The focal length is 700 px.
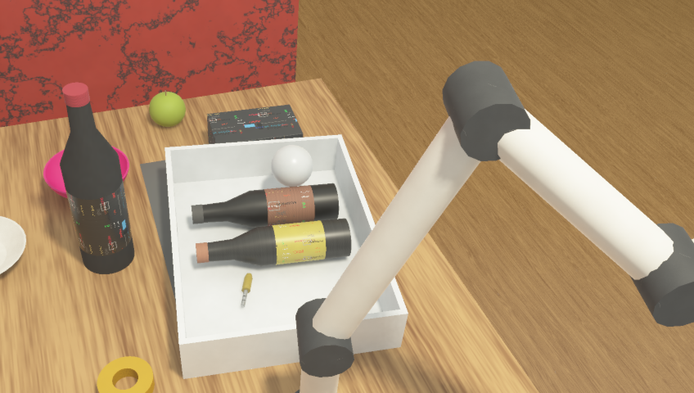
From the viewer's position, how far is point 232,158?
1.192 metres

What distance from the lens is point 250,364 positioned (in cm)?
93.3

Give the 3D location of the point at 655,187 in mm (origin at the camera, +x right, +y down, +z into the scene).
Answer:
(1031, -29, 2343)

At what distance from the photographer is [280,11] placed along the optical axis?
61.28 inches

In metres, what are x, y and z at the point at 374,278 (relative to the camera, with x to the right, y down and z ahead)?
(0.027, 0.080, 0.679)

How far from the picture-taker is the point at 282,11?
1559 mm

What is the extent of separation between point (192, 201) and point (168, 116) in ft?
0.673

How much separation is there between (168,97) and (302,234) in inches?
16.72

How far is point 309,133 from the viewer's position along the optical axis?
1.343 metres

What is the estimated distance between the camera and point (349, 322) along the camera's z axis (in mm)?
718

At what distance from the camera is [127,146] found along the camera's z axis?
4.155 feet

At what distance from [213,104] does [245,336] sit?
630mm

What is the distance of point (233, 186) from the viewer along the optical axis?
1.207 metres

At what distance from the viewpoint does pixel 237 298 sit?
1024 millimetres

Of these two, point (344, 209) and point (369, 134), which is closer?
point (344, 209)

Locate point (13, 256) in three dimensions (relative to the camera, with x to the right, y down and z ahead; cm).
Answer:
(-49.2, 8.9, 103.3)

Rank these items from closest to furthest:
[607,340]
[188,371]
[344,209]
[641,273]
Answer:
[641,273] → [188,371] → [344,209] → [607,340]

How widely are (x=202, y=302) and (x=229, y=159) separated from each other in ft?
0.923

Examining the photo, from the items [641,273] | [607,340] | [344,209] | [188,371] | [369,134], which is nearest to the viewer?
[641,273]

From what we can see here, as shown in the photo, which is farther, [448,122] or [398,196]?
[398,196]

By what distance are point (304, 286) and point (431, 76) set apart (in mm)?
1844

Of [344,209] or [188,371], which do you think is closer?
[188,371]

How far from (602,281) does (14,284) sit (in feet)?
5.143
